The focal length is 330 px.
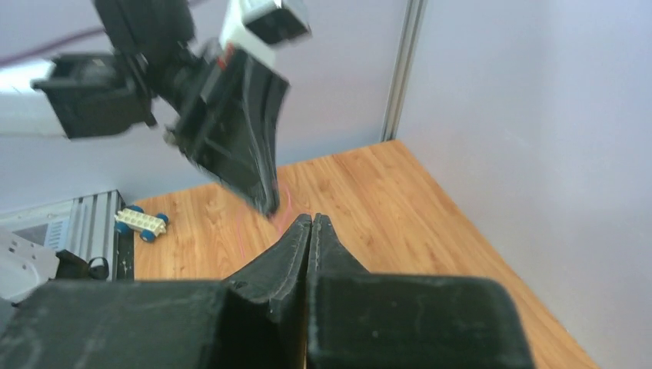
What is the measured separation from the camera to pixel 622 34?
41.0 cm

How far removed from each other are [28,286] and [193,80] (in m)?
0.389

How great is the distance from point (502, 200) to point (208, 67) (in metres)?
0.604

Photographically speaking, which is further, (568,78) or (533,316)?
(533,316)

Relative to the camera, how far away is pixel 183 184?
2.747ft

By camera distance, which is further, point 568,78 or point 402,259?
point 402,259

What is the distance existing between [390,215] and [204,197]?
436 mm

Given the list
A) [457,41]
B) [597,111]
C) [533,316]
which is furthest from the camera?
[457,41]

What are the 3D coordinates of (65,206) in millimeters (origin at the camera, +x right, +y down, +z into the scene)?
(-576, 53, 733)

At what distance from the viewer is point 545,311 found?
0.602 meters

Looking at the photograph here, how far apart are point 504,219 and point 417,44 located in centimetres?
44.0

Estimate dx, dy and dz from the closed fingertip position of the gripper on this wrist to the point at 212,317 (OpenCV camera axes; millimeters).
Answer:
(-5, -5, -117)

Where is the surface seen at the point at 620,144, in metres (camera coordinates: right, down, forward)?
(0.399, -0.052, 0.437)

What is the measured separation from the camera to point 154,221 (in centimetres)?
68.1

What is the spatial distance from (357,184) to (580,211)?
444mm

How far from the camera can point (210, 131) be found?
0.258 m

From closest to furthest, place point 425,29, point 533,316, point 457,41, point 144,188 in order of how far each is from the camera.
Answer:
1. point 533,316
2. point 457,41
3. point 425,29
4. point 144,188

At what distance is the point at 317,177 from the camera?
2.724ft

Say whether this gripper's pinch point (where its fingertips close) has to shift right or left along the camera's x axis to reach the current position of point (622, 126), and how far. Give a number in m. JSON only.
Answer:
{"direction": "right", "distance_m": 0.402}

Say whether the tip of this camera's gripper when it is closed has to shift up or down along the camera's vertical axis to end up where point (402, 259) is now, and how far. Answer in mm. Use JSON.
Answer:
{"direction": "down", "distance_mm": 139}

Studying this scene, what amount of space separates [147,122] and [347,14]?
531 millimetres

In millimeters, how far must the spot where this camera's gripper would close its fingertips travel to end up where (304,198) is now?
633

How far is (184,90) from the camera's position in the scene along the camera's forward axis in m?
0.281

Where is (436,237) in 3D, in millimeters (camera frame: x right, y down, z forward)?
(246, 118, 714)

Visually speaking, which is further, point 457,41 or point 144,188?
point 144,188

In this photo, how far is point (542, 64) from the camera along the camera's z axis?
0.510 metres

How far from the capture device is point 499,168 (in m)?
0.638
